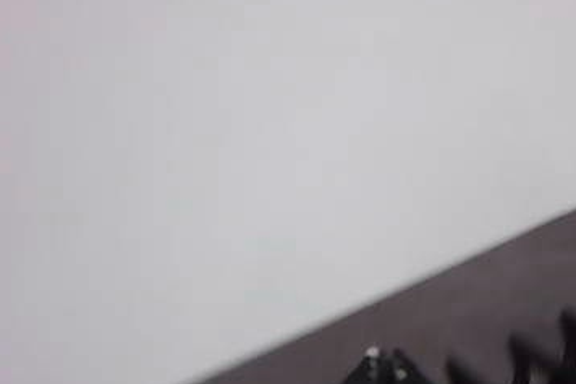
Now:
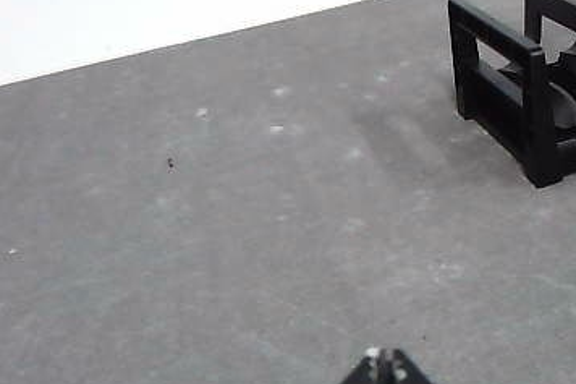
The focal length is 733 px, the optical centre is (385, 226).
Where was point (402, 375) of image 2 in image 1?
on the gripper
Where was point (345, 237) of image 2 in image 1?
out of view
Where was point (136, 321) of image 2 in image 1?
out of view
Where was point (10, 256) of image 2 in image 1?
out of view
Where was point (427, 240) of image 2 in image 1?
out of view
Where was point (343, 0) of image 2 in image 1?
[342, 311]
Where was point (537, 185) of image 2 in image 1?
out of view
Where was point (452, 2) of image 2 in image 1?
[448, 363]
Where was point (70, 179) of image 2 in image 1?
out of view
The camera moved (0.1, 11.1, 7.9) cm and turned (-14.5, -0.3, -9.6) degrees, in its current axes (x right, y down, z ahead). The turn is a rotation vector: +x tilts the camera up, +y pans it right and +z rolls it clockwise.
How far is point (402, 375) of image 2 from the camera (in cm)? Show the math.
In image 1: it moves with the camera, so can't triangulate
Depth ≈ 11.7 cm
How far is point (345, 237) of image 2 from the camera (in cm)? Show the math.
In image 1: out of view, so can't triangulate
Depth ≈ 39.3 cm
